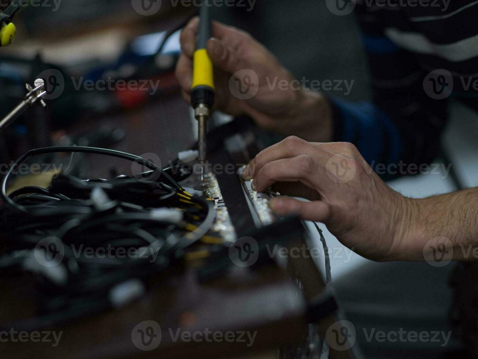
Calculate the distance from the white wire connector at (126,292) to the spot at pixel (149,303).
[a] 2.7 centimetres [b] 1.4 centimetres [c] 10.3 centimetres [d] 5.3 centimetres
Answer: a
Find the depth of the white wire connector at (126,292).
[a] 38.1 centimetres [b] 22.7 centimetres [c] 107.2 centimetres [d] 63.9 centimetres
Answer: d
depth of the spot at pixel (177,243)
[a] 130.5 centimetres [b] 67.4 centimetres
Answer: b
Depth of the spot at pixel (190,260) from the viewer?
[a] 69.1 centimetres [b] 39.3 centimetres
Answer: a
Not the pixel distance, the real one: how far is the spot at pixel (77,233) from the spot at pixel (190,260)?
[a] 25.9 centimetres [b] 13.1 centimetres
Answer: b
